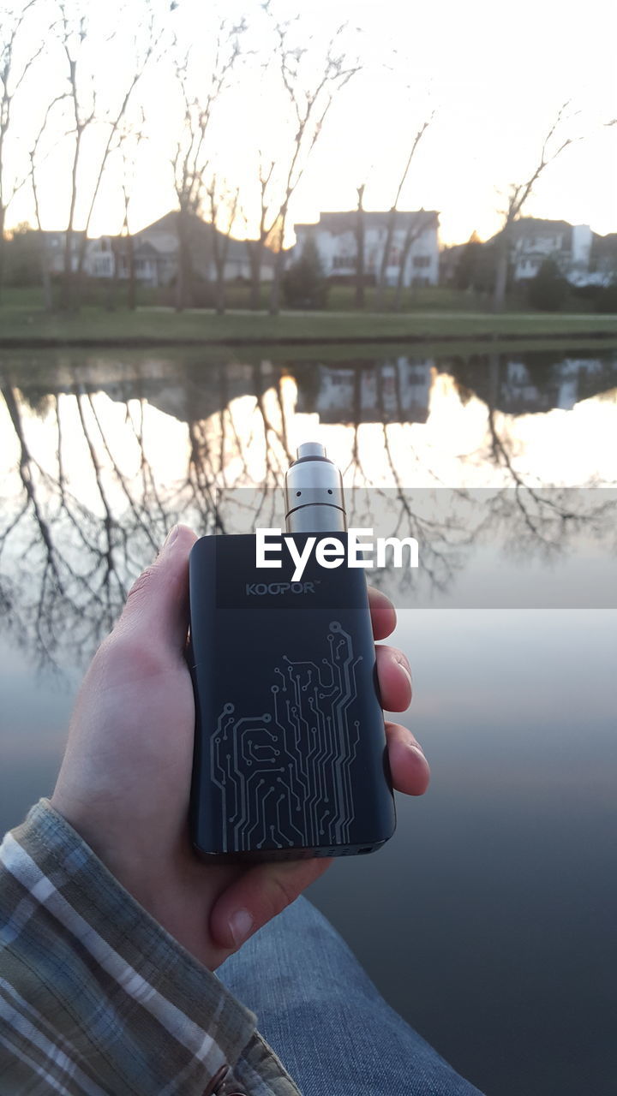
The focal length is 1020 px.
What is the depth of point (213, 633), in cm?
28.9
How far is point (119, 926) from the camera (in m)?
0.23
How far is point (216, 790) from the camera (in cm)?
26.8
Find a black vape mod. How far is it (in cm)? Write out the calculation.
Pixel: (288, 689)
Edge pixels: (288, 857), (301, 446)
Apparent size = sqrt((301 - 288)^2 + (857 - 446)^2) = 411 px
Physical size: about 11.4 cm
Depth = focal length * physical size / apparent size = 1020 * 11.4 / 411 = 28.3 cm
